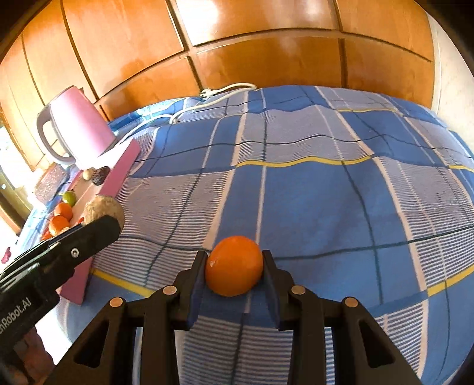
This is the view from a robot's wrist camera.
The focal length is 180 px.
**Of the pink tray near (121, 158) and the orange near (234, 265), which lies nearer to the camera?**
Going with the orange.

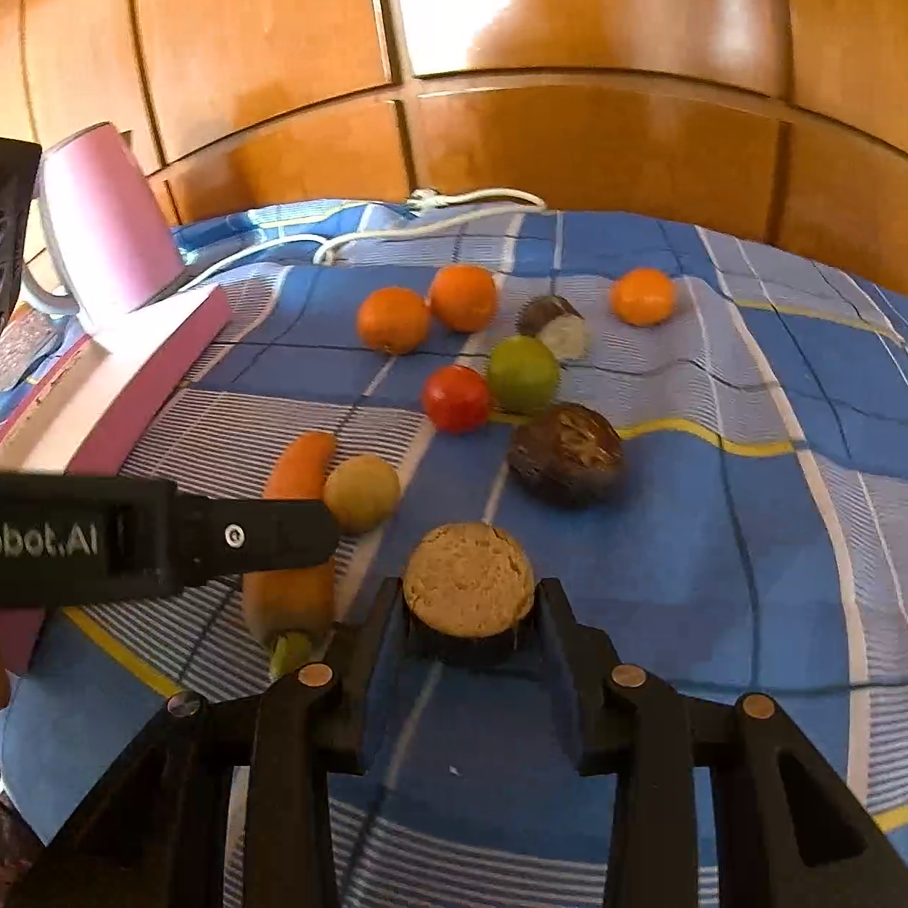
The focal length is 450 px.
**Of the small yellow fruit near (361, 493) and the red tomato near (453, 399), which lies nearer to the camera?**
Going with the small yellow fruit.

